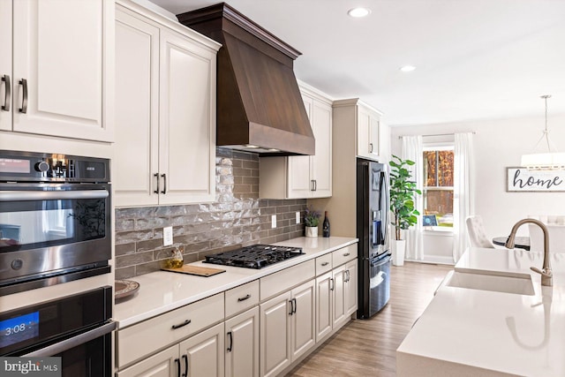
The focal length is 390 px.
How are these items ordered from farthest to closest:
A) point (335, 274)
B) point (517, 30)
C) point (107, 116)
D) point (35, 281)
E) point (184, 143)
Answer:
point (335, 274) → point (517, 30) → point (184, 143) → point (107, 116) → point (35, 281)

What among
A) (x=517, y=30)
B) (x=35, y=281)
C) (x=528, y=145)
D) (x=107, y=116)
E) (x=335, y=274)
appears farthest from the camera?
(x=528, y=145)

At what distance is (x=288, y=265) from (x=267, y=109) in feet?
3.68

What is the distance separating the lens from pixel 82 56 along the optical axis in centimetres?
145

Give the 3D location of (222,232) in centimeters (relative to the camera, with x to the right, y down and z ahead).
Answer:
(-48, 35, 309)

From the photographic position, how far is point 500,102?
540 centimetres

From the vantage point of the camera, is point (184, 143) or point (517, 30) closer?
point (184, 143)

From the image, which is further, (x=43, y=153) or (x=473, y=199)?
(x=473, y=199)

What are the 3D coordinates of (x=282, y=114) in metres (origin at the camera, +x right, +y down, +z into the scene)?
(0.00, -0.56, 2.94)

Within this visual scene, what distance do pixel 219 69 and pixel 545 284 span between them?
223cm

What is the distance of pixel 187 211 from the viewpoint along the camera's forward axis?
9.04ft

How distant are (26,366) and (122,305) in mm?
536

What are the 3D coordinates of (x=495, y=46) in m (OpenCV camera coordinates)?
(1.77, -1.18, 3.25)

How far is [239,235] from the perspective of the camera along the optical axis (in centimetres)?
331

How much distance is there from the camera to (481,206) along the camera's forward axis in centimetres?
680

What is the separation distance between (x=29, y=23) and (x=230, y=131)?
4.40 ft

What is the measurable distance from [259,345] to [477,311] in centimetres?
145

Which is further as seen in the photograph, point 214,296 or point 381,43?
point 381,43

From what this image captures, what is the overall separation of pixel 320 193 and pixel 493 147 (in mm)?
4229

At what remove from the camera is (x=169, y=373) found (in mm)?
1851

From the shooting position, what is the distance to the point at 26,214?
1.26 meters

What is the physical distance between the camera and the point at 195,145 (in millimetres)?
2412

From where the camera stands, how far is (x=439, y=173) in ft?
23.9
